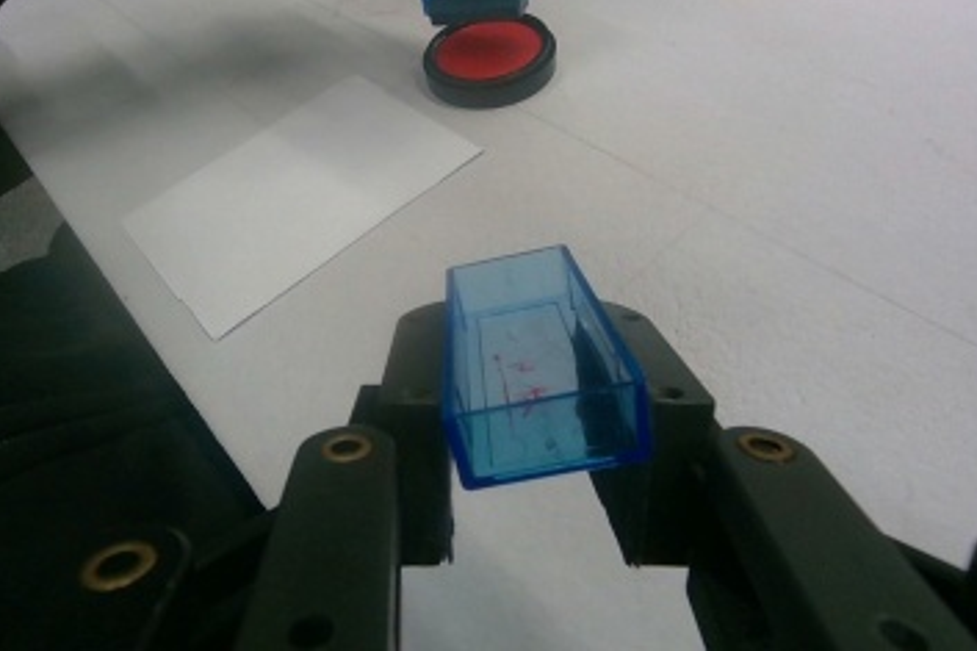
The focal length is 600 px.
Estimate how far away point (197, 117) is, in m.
0.33
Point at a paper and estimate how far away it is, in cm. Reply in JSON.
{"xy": [258, 217], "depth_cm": 27.8}
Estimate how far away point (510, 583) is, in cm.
17.2
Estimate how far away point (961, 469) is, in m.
0.17
